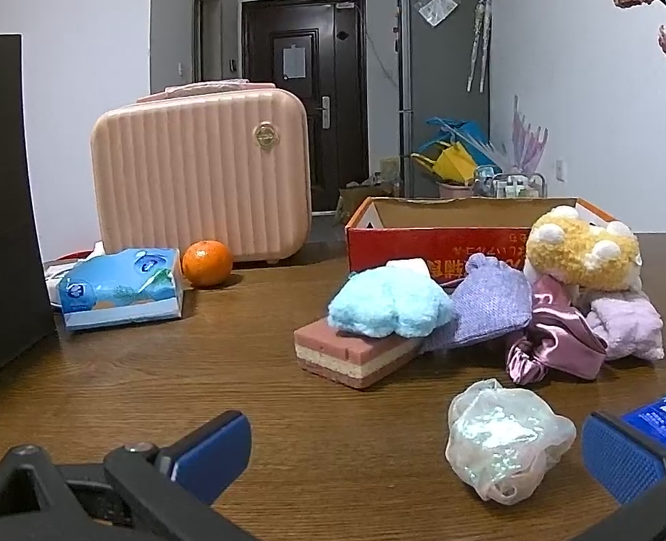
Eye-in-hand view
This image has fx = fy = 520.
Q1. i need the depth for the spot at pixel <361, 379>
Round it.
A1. About 37 centimeters.

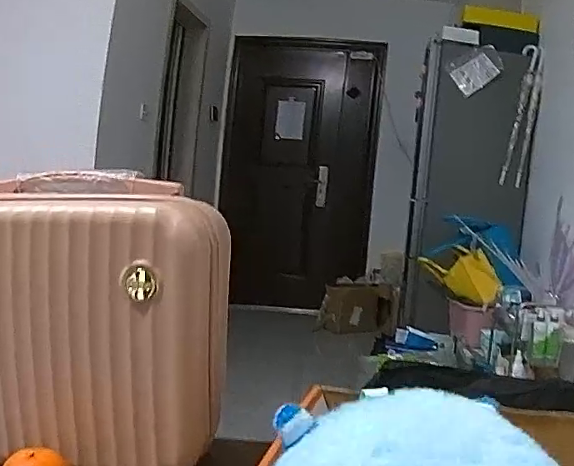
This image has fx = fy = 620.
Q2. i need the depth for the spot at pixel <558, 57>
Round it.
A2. About 256 centimeters.

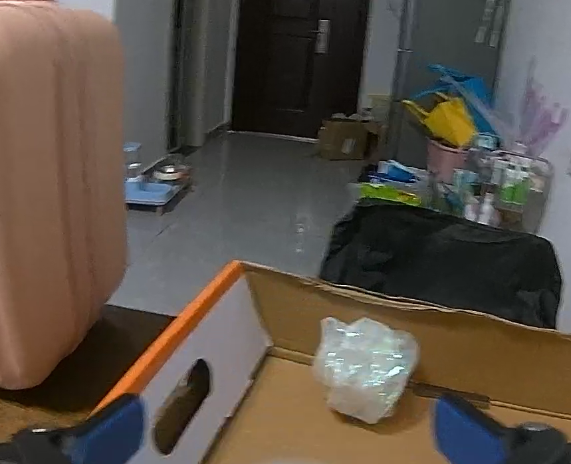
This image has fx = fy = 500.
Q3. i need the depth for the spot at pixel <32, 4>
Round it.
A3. About 23 centimeters.

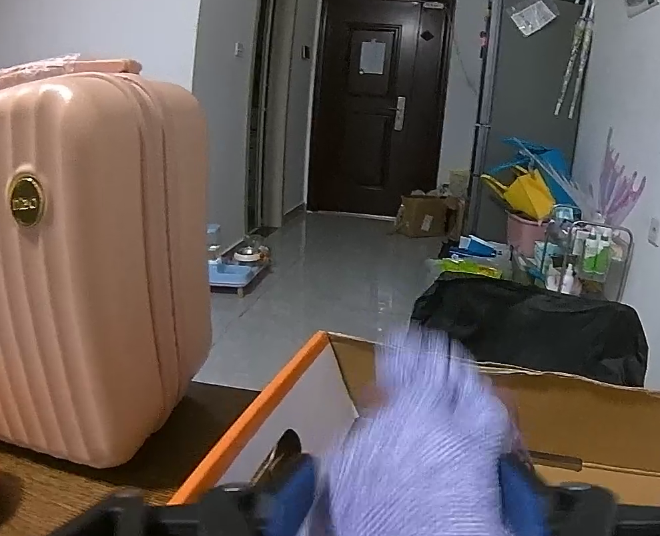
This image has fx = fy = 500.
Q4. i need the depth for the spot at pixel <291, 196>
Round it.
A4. About 432 centimeters.

